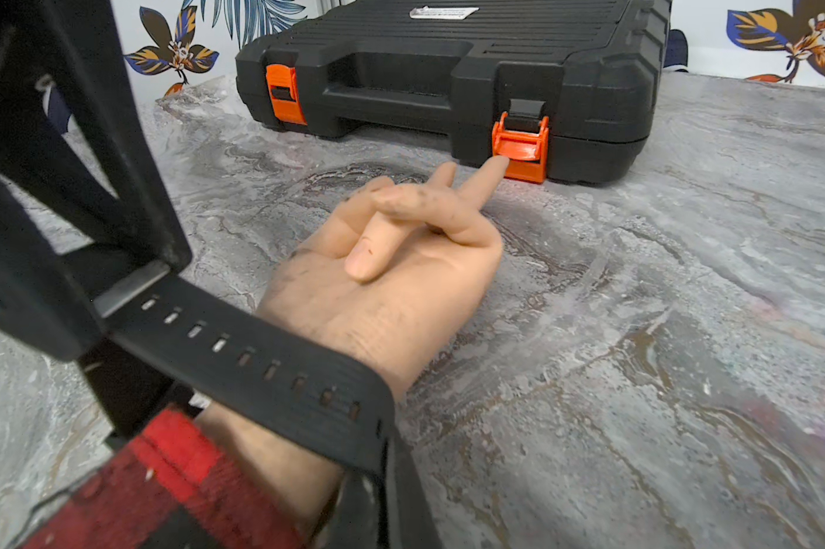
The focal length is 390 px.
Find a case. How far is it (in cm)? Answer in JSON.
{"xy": [517, 70], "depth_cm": 26.6}
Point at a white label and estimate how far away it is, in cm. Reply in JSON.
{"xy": [428, 12], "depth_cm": 39.4}
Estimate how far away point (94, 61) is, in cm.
8.4
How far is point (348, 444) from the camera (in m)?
0.086
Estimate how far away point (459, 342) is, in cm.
19.4
